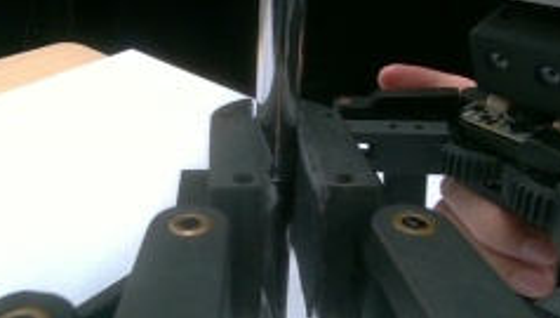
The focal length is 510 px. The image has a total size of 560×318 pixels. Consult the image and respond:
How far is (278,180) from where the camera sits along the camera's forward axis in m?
0.09

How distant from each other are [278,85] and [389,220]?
1.24 inches

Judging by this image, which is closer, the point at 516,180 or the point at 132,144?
the point at 516,180

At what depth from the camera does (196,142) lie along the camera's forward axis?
44.6 cm

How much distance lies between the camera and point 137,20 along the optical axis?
1.35 metres

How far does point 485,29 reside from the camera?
0.19 meters

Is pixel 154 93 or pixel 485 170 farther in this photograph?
pixel 154 93

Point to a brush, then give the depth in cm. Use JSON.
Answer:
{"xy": [283, 5], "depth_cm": 8.6}

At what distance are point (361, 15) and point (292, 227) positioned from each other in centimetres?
104.8

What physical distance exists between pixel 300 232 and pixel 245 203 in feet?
0.06

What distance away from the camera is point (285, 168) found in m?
0.09

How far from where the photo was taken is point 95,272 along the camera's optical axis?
0.30 m

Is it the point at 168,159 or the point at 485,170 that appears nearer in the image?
the point at 485,170

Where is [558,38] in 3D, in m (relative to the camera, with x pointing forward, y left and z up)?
(0.174, -0.091, 0.040)

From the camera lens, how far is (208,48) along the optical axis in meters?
1.28

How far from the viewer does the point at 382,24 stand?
1.07 metres

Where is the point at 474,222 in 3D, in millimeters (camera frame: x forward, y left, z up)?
(205, -73, -23)

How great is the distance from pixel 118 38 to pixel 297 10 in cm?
144.2
